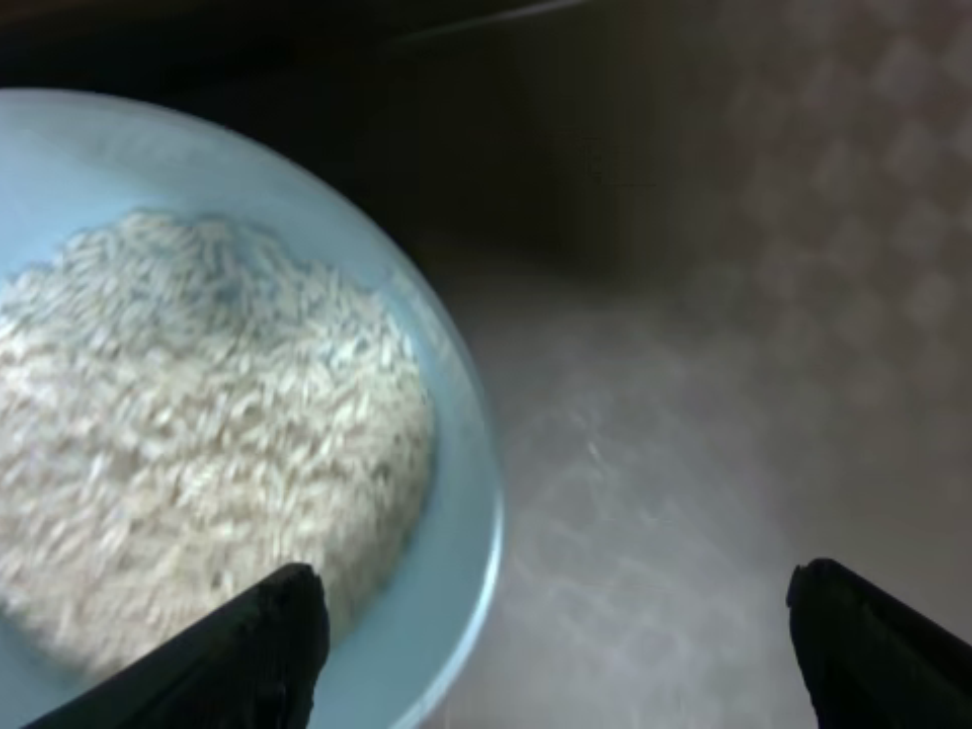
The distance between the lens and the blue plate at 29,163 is 0.095m.
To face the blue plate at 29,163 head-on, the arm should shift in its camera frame up.
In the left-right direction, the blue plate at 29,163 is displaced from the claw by 0.076m left.
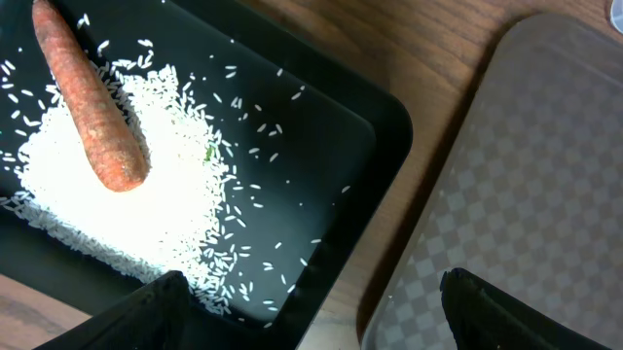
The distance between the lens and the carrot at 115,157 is 0.176m.
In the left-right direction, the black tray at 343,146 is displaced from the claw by 0.020m right.
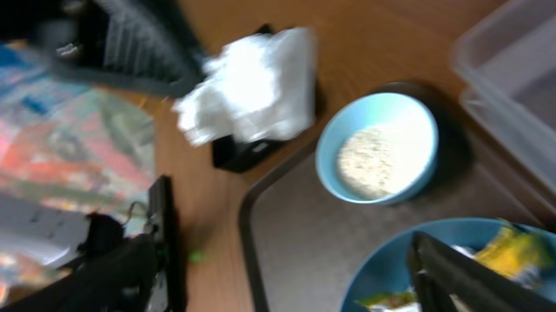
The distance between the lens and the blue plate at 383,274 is 0.241m.
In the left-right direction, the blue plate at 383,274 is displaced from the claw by 0.092m right.
